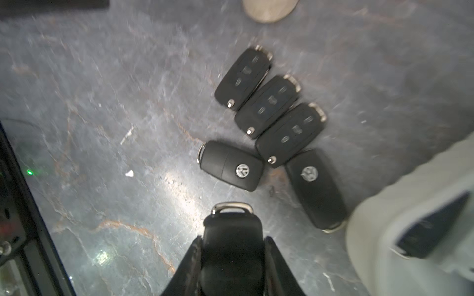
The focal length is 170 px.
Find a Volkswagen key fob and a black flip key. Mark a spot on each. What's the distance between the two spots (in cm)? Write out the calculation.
Volkswagen key fob: at (242, 79), depth ~ 16.6 cm
Black flip key: at (272, 100), depth ~ 15.9 cm
Difference across the image ~ 3.5 cm
Depth difference = 16.6 - 15.9 = 0.7 cm
Distance = sqrt(difference across the image**2 + depth difference**2) = sqrt(3.5**2 + 0.7**2) = 3.6 cm
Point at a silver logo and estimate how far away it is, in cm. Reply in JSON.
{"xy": [242, 170], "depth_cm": 15.8}
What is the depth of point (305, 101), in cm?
17.0
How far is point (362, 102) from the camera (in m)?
0.159
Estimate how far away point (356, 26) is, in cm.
16.7
